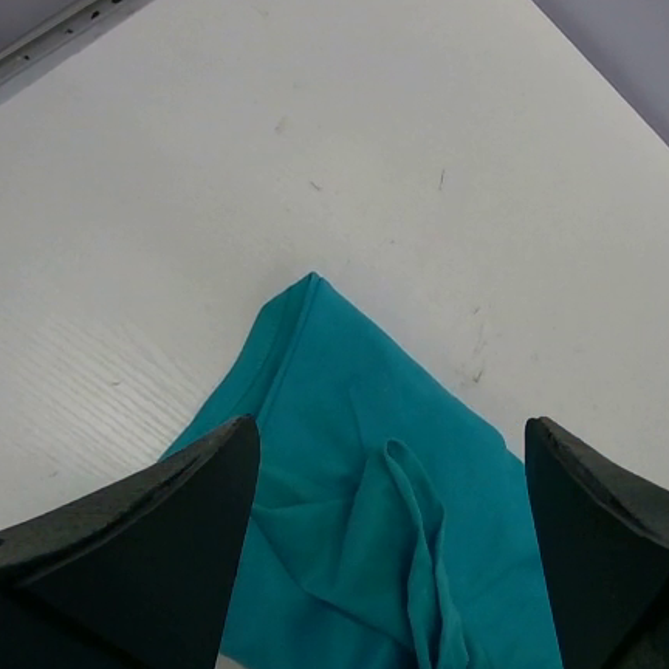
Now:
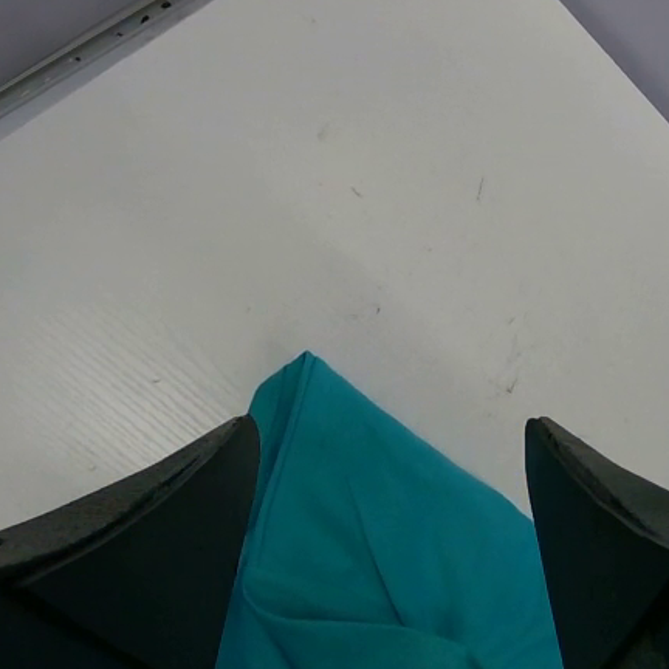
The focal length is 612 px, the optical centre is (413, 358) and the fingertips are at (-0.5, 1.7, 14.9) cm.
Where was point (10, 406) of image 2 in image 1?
out of view
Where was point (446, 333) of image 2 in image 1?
[411, 325]
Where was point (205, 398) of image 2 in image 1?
[166, 399]
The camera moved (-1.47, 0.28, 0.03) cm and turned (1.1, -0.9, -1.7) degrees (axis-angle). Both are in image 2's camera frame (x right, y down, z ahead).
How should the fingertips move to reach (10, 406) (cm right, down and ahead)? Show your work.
Same point in image 1: out of view, so can't triangulate
Depth by eye ~ 27.1 cm
Right of the camera ~ -18.1 cm
Down from the camera ~ 2.2 cm
Offset = (right, down, depth) - fingertips = (-18.1, 2.2, 27.1) - (-0.5, 1.7, 14.9) = (-17.6, 0.5, 12.2) cm
Would closing now pinch that exact spot? no
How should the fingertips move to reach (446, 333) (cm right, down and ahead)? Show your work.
Same point in image 1: (411, 325)
Lens distortion: small
Without the rotation = (411, 325) rotated by (-1.1, 0.9, 1.7) degrees = (421, 337)
Disparity in x = 421 - 446 = -25 px
Pixels from centre = 421 - 413 = 8 px
Depth = (focal length * move right - pixels from centre * move ahead) / disparity = (612 * (-1.47) - 8 * 0.03) / (-25) = (-899.64 - 0.24) / (-25) = -899.88 / (-25) = 36.0 cm
Right of the camera = (x - centre x) * depth / focal length = (446 - 413) * 36.0 / 612 = 1.9 cm
Down from the camera = (y - centre y) * depth / focal length = (333 - 358) * 36.0 / 612 = -1.5 cm
Offset = (right, down, depth) - fingertips = (1.9, -1.5, 36.0) - (-0.5, 1.7, 14.9) = (2.4, -3.2, 21.1) cm
Would closing now pinch that exact spot? no
